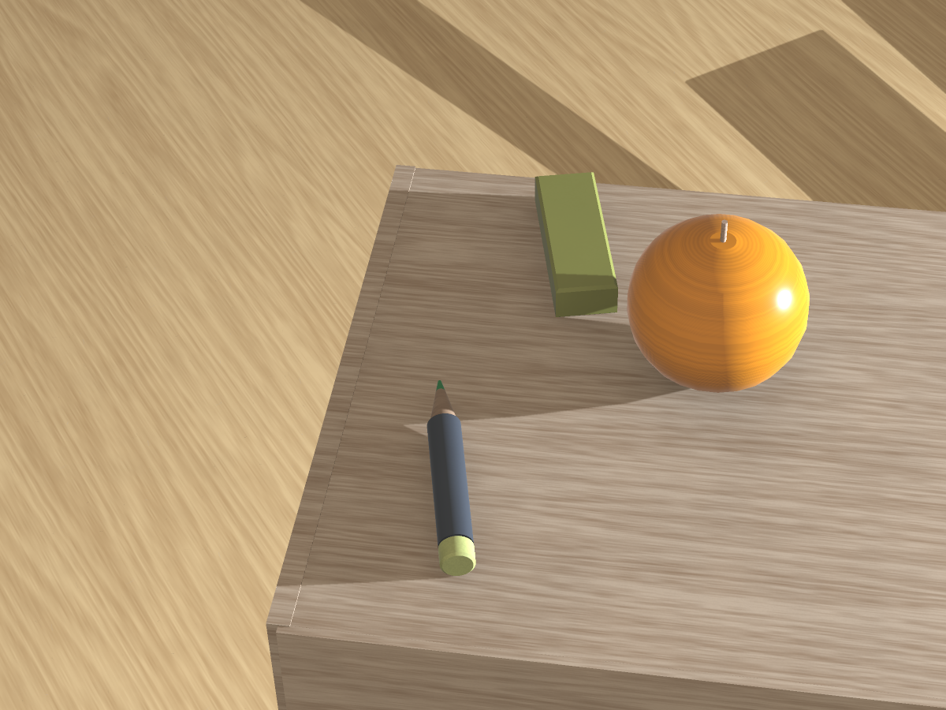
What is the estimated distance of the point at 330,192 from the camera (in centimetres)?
326.5

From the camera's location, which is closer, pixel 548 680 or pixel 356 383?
pixel 548 680

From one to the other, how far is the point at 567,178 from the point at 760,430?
0.167m

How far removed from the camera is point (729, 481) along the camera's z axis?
859mm

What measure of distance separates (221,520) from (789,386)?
1953 mm

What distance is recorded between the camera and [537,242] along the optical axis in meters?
0.968

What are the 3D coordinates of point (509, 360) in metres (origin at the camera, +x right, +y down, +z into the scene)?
(0.016, 0.003, 0.912)

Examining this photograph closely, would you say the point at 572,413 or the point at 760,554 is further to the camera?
the point at 572,413

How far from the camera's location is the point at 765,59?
3490mm

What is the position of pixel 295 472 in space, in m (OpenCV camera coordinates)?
(-0.243, 0.161, 2.840)

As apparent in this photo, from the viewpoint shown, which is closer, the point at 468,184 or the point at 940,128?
the point at 468,184

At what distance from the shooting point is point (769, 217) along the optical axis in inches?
38.48

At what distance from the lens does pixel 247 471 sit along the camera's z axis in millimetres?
2844

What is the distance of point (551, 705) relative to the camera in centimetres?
81.3

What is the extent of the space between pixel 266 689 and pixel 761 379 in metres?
1.797

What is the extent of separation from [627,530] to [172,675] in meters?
1.842

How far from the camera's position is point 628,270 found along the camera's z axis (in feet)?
3.125
